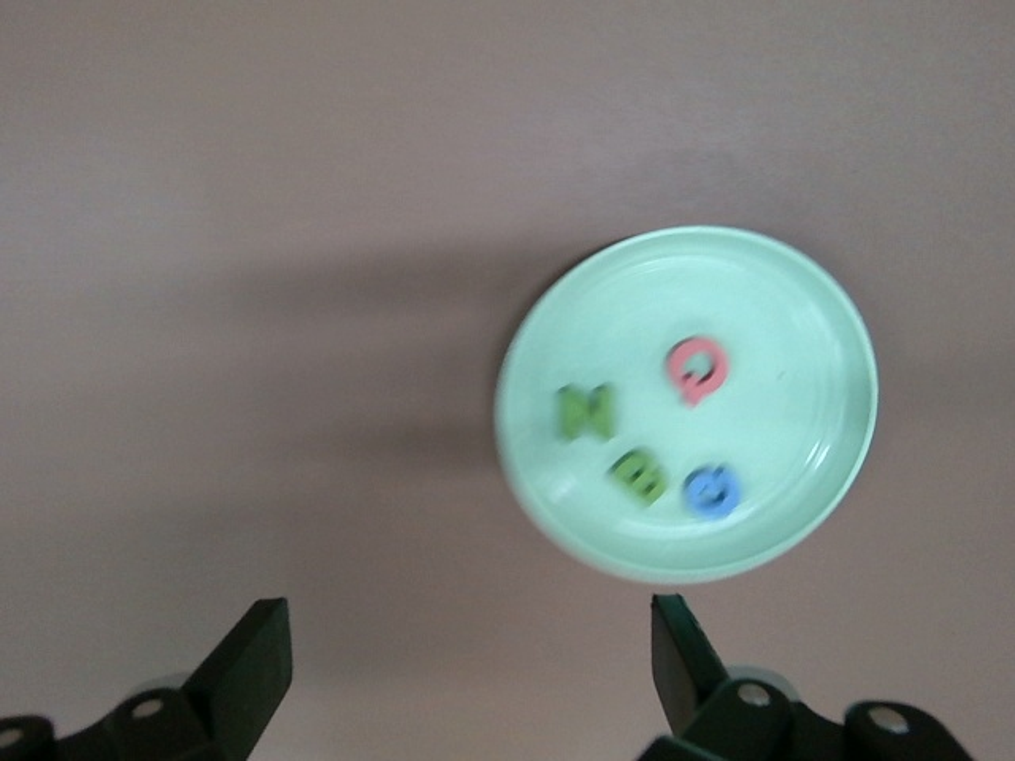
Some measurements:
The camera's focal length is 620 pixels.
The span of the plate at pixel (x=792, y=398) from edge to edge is 20.1 cm.
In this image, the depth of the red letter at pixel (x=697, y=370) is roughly 34.3 cm.
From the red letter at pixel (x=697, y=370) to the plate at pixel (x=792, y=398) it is 5.6 cm.
